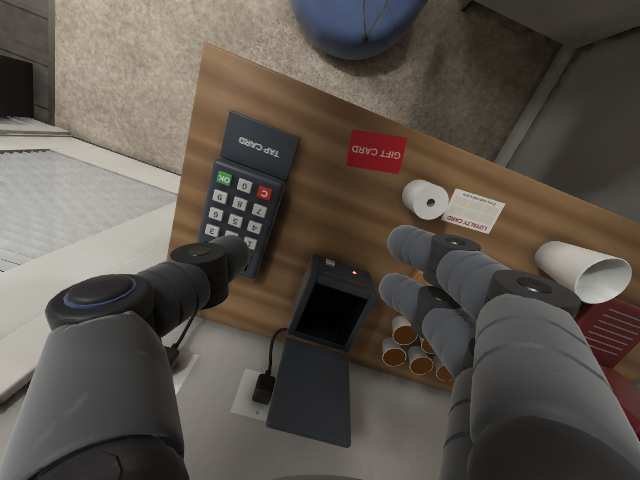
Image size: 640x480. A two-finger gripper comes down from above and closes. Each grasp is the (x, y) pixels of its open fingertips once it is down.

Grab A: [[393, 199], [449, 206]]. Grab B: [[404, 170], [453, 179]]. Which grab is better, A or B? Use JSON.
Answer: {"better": "A", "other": "slips"}

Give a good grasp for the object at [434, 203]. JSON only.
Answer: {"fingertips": [[408, 218], [436, 177]]}

